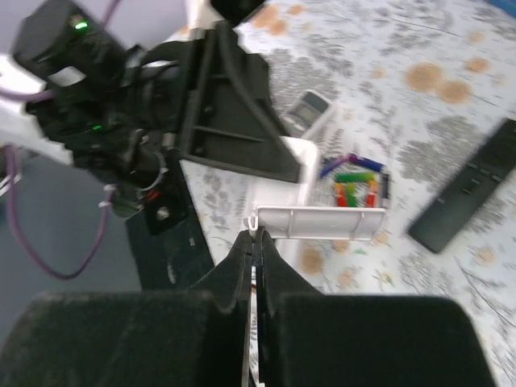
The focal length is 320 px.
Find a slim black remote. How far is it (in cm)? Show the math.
Position in the image: (486, 169)
Endpoints: (458, 174), (486, 199)
Size in pixels = sqrt((486 - 458)^2 + (199 - 174)^2) = 38 px
Real size ≈ 3.4 cm
Depth = focal length * real size / size in pixels = 320 * 3.4 / 38 = 28.6 cm
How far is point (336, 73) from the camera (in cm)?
42.3
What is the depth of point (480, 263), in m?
0.29
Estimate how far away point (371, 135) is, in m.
0.38
